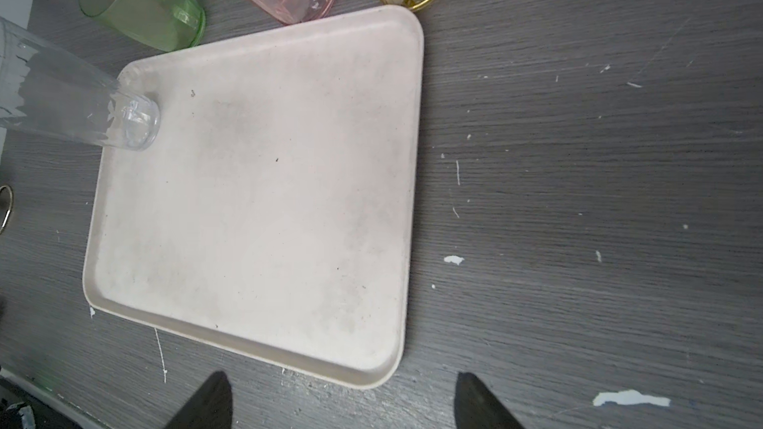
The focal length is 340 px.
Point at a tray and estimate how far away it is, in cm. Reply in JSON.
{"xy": [249, 246], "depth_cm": 30.5}
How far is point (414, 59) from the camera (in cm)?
26.1
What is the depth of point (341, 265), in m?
0.27
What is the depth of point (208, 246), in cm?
32.4
